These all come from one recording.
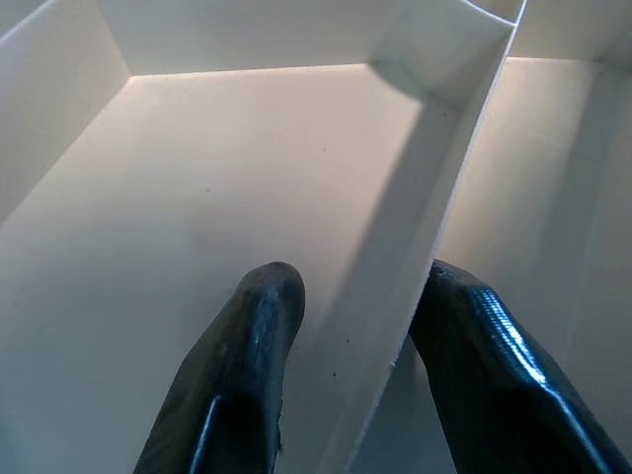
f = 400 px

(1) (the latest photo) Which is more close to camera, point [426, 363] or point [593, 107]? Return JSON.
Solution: {"estimate": "point [426, 363]"}
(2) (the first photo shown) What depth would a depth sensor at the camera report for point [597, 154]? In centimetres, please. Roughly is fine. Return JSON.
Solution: {"estimate_cm": 13}
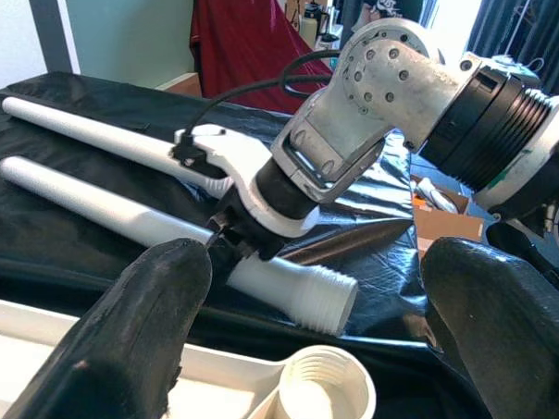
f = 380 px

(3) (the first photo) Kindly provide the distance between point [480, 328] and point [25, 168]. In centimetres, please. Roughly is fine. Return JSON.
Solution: {"estimate_cm": 17}
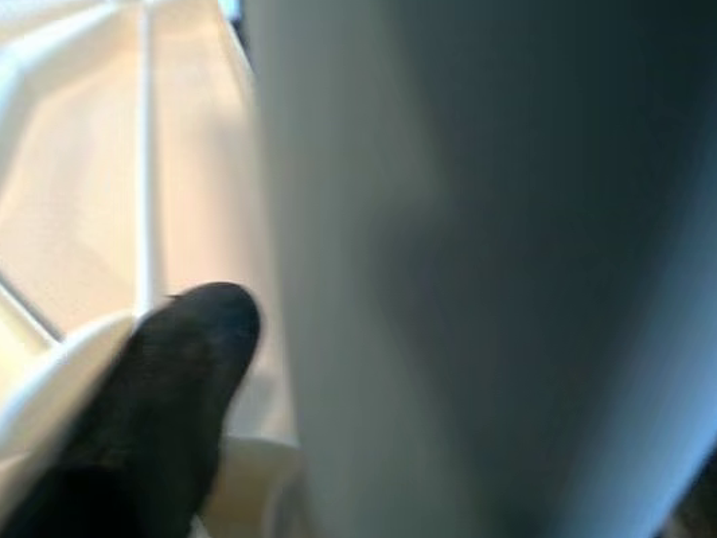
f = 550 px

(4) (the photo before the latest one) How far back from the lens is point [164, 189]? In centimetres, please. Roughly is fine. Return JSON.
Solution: {"estimate_cm": 40}
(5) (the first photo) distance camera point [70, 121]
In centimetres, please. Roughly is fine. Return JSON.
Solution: {"estimate_cm": 17}
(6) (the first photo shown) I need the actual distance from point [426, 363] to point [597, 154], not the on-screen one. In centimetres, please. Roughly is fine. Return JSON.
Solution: {"estimate_cm": 10}
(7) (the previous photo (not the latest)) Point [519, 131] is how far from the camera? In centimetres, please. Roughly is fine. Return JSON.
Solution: {"estimate_cm": 18}
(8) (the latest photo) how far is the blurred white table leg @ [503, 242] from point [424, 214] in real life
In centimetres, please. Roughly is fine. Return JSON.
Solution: {"estimate_cm": 1}
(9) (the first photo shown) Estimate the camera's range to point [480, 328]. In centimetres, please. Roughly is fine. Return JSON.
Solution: {"estimate_cm": 7}
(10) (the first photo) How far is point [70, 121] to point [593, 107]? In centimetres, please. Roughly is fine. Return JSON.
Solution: {"estimate_cm": 21}
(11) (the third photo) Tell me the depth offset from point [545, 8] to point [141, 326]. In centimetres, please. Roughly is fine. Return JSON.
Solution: {"estimate_cm": 3}
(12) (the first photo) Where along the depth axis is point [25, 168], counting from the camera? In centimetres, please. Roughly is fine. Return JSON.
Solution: {"estimate_cm": 16}
